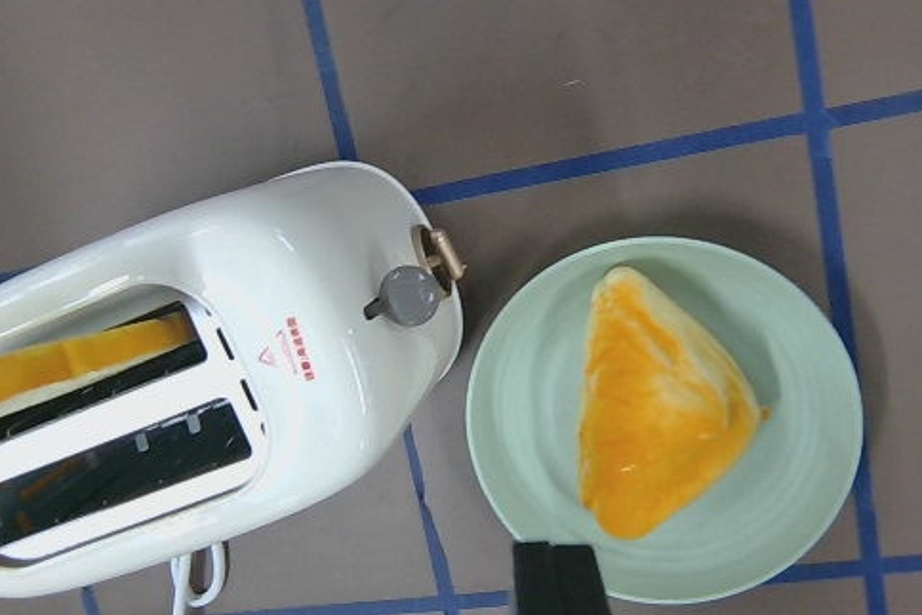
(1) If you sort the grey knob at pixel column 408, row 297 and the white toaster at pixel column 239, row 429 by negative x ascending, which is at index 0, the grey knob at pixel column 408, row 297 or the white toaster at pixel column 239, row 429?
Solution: The grey knob.
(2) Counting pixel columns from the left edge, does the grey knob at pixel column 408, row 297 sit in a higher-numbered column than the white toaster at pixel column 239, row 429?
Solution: Yes.
